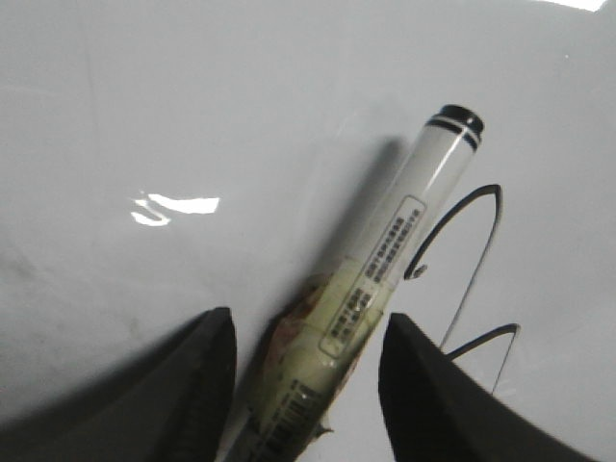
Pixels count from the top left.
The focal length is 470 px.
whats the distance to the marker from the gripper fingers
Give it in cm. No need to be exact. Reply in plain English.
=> Distance from the fingertips to the marker: 1 centimetre.
